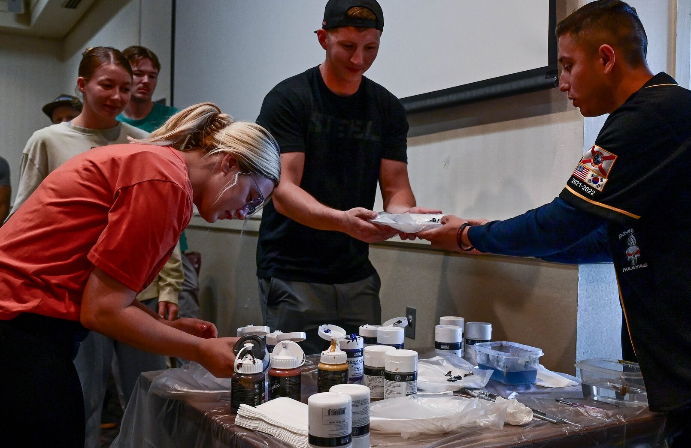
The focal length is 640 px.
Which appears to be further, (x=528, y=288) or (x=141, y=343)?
(x=528, y=288)

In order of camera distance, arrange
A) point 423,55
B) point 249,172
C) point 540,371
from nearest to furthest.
point 249,172 < point 540,371 < point 423,55

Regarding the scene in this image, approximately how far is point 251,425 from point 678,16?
72.2 inches

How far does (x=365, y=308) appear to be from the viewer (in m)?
2.01

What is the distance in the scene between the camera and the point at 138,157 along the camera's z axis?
3.86 ft

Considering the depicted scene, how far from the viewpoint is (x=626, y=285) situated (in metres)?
1.39

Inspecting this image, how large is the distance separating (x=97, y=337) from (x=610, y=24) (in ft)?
5.73

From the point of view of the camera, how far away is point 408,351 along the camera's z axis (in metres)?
1.38

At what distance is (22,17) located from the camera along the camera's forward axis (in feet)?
27.1

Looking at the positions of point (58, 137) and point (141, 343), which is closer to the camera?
point (141, 343)

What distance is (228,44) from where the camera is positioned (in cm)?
407

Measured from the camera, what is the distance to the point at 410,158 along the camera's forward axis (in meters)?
2.60

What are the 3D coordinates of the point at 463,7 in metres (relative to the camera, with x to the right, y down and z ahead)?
(0.42, -0.78, 2.27)

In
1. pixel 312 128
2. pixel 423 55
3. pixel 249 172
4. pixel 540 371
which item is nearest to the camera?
pixel 249 172

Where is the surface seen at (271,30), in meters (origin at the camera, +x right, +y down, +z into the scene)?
(-0.42, -1.09, 3.57)

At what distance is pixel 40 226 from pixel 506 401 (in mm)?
962

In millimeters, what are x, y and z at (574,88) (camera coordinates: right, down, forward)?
(534, -316, 1492)

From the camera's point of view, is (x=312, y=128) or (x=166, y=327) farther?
(x=312, y=128)

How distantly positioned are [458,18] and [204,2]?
8.52 ft

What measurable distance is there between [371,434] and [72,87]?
8.14 metres

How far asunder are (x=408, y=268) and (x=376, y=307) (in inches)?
21.6

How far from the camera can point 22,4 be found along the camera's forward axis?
25.8 ft

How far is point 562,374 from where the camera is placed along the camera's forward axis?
1720 mm
